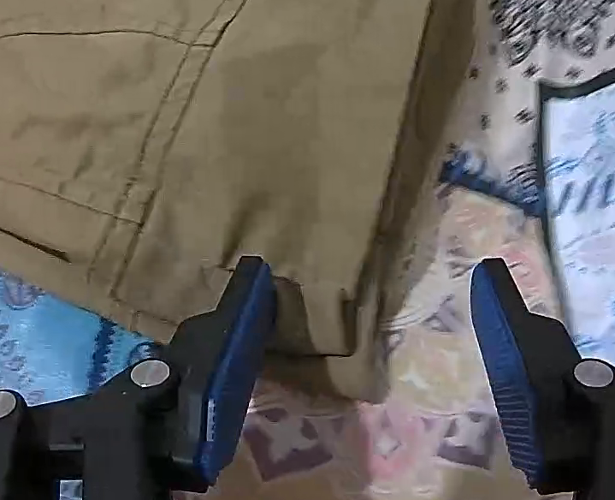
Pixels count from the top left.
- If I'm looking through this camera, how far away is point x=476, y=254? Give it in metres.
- 0.170 metres
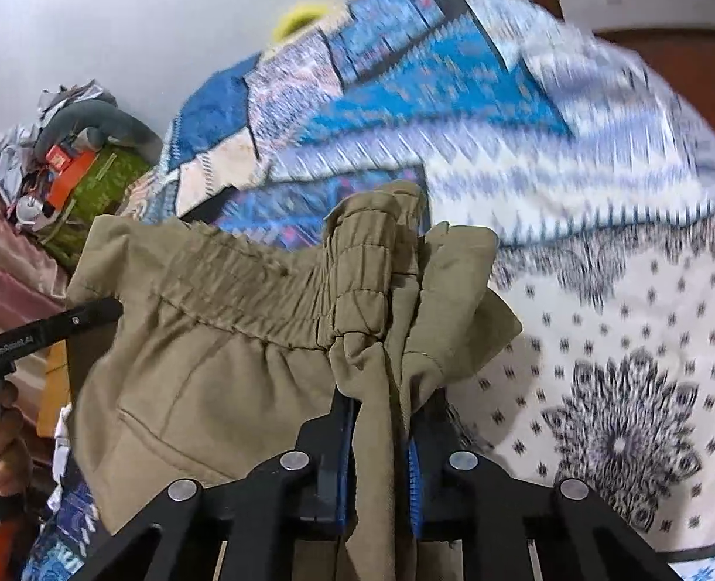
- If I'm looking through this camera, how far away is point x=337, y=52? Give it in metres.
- 0.499 metres
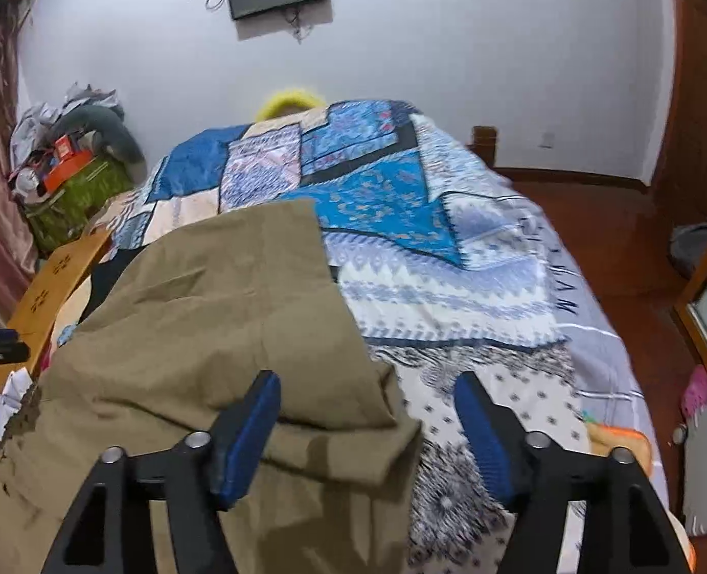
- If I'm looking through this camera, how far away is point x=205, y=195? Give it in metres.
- 0.583 metres
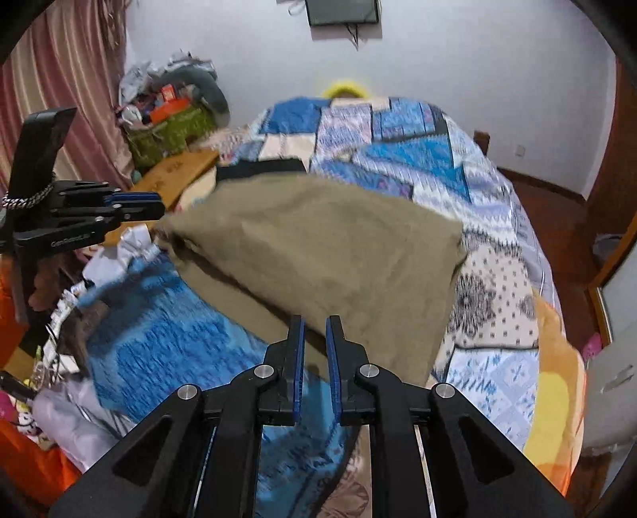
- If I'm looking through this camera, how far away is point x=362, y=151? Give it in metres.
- 0.454 metres
